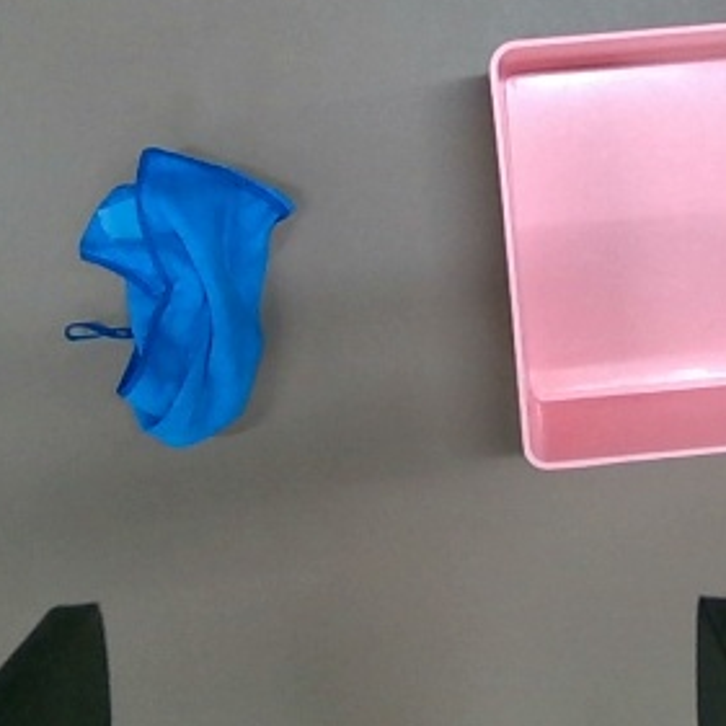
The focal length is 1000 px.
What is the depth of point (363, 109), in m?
0.649
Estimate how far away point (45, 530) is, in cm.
68.9
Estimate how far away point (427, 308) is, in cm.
66.5
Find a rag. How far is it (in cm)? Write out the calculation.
Location: (187, 290)
Edge pixels: (144, 429), (200, 161)
Size in pixels = √((200 − 144)² + (429 − 161)²) = 274 px
Real size ≈ 17.5 cm
Depth = focal length × real size ÷ size in pixels = 1000 × 17.5 ÷ 274 = 63.9 cm
